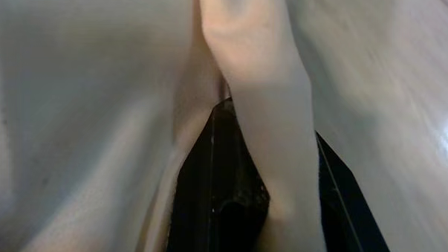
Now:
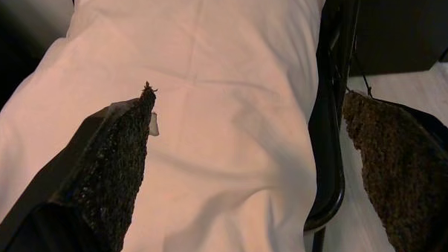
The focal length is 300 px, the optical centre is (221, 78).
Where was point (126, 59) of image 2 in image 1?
out of view
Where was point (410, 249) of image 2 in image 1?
on the gripper
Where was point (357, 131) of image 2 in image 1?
on the gripper
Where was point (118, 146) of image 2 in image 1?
on the gripper
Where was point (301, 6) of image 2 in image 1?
out of view
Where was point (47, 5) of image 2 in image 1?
out of view
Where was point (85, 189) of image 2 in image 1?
on the gripper
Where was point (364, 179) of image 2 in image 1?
on the gripper
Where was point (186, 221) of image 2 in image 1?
out of view
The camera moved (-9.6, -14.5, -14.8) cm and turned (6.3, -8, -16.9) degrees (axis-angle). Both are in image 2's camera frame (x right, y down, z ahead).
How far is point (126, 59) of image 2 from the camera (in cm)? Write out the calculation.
In image 1: out of view, so can't triangulate
Depth ≈ 28.0 cm
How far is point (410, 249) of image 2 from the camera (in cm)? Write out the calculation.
In image 1: it moves with the camera, so can't triangulate
Depth ≈ 7.3 cm
